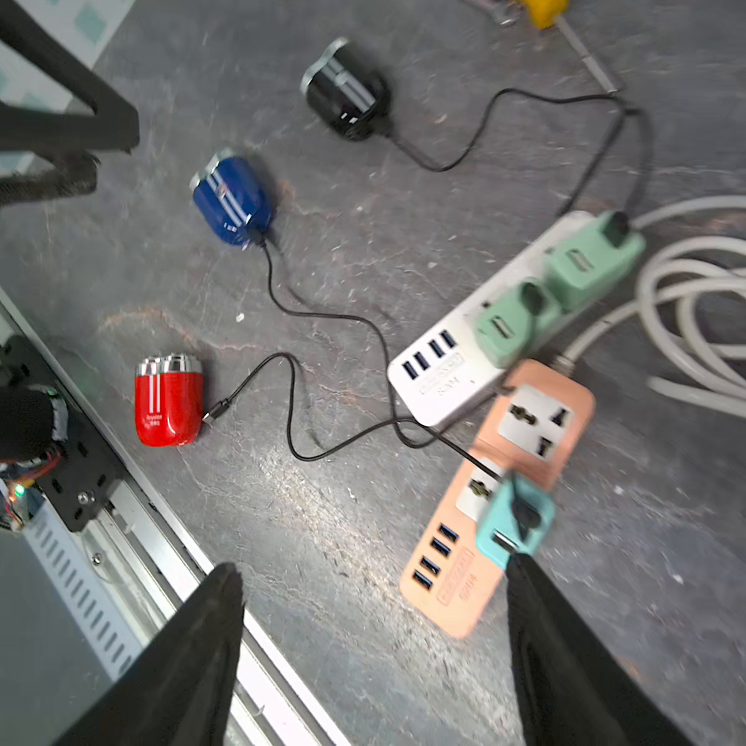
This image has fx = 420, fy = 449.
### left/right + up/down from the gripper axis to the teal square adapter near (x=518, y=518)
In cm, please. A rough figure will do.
right by 7; down by 7

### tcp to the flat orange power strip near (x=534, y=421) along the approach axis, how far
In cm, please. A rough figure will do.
15

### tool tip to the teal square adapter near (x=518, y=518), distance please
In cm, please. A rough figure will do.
13

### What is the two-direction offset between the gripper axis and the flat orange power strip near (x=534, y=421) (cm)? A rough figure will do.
right by 10; down by 5

